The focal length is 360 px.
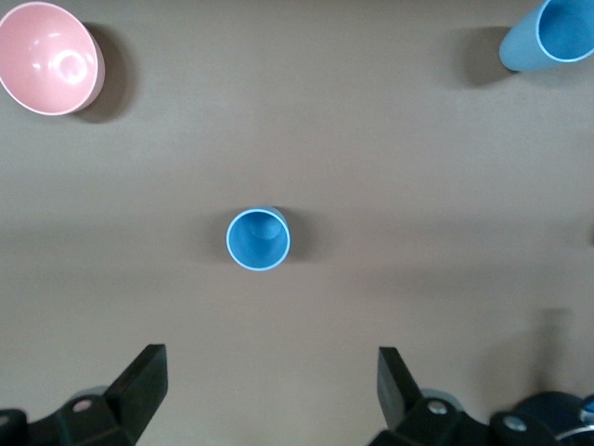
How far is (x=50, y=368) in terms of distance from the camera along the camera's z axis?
0.61 meters

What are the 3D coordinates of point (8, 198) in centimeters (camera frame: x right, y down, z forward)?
(-45.2, -4.1, 55.4)

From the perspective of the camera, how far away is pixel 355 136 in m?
0.52

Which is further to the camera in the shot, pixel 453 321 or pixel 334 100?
pixel 453 321

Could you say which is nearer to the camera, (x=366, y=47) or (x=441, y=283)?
(x=366, y=47)

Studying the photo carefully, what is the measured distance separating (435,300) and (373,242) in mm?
141

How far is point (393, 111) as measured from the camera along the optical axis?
51.2cm

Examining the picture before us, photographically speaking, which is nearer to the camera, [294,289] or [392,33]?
[392,33]

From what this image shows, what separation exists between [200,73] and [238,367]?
1.533 ft

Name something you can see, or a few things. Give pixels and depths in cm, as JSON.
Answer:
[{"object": "brighter cup", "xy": [258, 238], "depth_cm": 55.2}]

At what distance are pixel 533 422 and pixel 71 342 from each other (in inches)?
27.35

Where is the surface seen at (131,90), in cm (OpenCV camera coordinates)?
(-24.3, -19.4, 51.6)

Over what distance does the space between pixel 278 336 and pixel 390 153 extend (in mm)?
339

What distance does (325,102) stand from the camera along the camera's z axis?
1.681 ft

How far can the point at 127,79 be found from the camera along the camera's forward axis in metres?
0.51

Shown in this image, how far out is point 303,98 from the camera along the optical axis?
0.51 metres

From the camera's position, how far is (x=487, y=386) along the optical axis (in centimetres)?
59.9

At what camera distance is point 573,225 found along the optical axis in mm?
539
